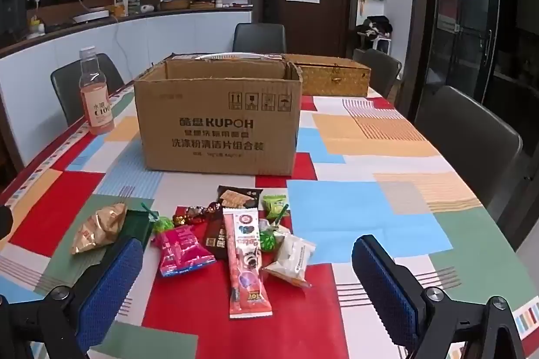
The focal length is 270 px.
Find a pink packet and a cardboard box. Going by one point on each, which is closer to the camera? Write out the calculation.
Pink packet: at (183, 254), depth ≈ 25.5 cm
Cardboard box: at (215, 115), depth ≈ 35.5 cm
Comparison: 25.5 < 35.5
Answer: pink packet
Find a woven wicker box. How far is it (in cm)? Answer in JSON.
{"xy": [326, 75], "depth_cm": 71.3}
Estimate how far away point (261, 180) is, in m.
0.400
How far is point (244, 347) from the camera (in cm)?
19.2
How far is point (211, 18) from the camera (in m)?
1.952
